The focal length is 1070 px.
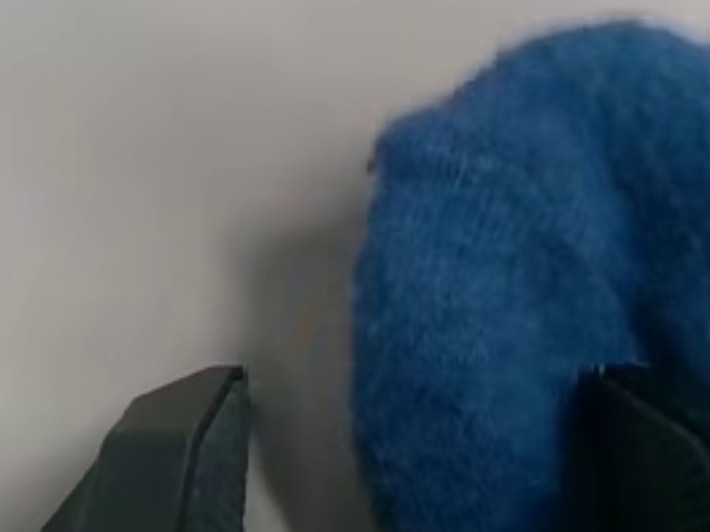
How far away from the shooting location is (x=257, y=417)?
95mm

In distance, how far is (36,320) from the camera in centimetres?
10.2

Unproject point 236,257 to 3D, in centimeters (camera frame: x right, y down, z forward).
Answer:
(-1.2, -0.1, 10.5)

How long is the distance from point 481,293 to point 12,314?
46 millimetres

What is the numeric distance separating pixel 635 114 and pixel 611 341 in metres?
0.021

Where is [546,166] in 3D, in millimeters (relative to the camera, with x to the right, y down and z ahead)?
(18, -9, 98)

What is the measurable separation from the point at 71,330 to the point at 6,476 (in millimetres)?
16

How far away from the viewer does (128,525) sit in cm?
7.3

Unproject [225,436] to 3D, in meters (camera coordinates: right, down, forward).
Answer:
(-0.011, 0.015, 0.090)

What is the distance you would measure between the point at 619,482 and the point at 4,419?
0.055 meters

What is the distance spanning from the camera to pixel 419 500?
0.090m

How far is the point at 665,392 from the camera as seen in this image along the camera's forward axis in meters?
0.088

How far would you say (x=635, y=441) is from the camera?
8.6cm

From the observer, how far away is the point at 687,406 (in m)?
0.084

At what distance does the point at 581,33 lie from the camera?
4.12 inches

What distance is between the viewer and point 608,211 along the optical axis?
0.326ft

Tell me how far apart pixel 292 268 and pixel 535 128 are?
0.087 feet
